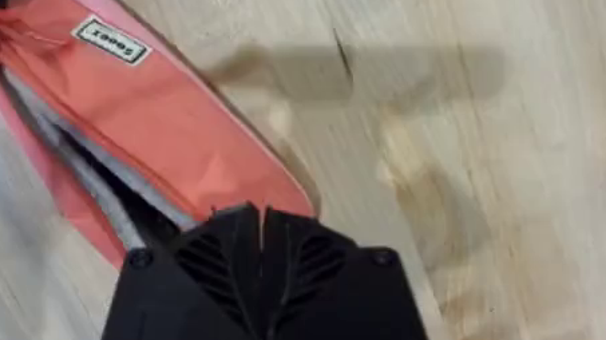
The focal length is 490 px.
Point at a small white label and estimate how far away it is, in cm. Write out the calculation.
Position in the image: (95, 32)
Edge pixels: (82, 24), (145, 56)
Size in the image = sqrt((145 - 82)^2 + (56 - 24)^2) = 71 px
True size: about 3.6 cm
Distance from the camera = focal length * true size / size in the image = 490 * 3.6 / 71 = 24.8 cm
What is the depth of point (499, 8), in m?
0.286
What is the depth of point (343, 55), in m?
0.296
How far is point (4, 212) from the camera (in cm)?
33.2
